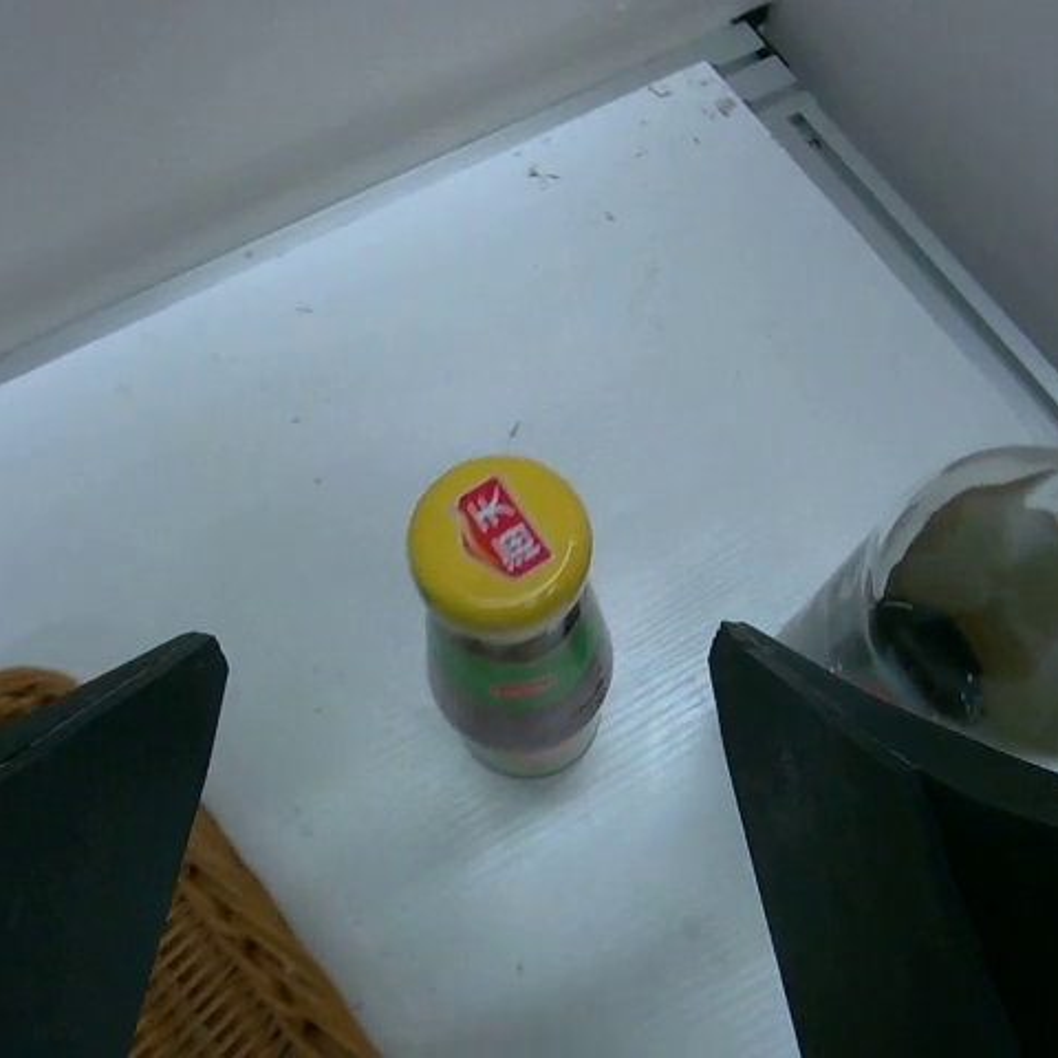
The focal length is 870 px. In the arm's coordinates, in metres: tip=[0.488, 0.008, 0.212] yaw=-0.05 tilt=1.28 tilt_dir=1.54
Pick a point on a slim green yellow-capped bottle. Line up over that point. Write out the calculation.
Slim green yellow-capped bottle: at (505, 607)
Where the gripper would land: (488, 702)
Gap right in the image ≈ 0.008 m
Gap up in the image ≈ 0.006 m
Image right, in the arm's axes = (cos(yaw), sin(yaw)) = (cos(-0.05), sin(-0.05)) = (0.999, -0.050)
Image up, in the arm's axes = (-sin(yaw), cos(yaw)) = (0.050, 0.999)
Move = gap right × image right + gap up × image up = 0.008 × (0.999, -0.050) + 0.006 × (0.050, 0.999) = (0.008, 0.006) m
New position = tip + move = (0.488, 0.008) + (0.008, 0.006) = (0.496, 0.014) m
Distance to move = √(0.008² + 0.006²) = 0.010 m
Lined up already (within 0.02 m)? 0.010 < 0.02, so yes
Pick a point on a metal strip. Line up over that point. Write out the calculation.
Metal strip: at (889, 197)
Where the gripper would land: (488, 702)
Gap right in the image ≈ 0.184 m
Gap up in the image ≈ 0.277 m
Image right, in the arm's axes = (cos(yaw), sin(yaw)) = (cos(-0.05), sin(-0.05)) = (0.999, -0.050)
Image up, in the arm's axes = (-sin(yaw), cos(yaw)) = (0.050, 0.999)
Move = gap right × image right + gap up × image up = 0.184 × (0.999, -0.050) + 0.277 × (0.050, 0.999) = (0.198, 0.268) m
New position = tip + move = (0.488, 0.008) + (0.198, 0.268) = (0.686, 0.276) m
Distance to move = √(0.198² + 0.268²) = 0.333 m
Lined up already (within 0.02 m)? 0.333 ≥ 0.02, so no
